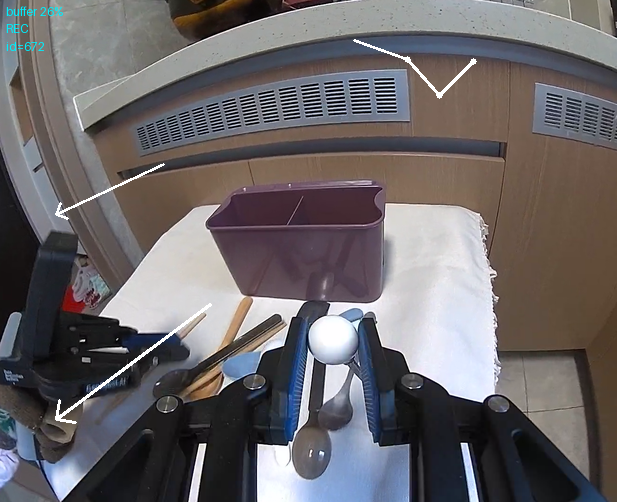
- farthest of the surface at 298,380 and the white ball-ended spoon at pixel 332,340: white ball-ended spoon at pixel 332,340
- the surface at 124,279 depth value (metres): 0.763
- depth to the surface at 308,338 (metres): 0.112
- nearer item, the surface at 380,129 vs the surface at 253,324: surface at 253,324
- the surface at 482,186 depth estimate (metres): 0.390
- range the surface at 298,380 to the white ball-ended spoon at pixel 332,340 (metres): 0.027
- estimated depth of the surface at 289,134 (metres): 0.451
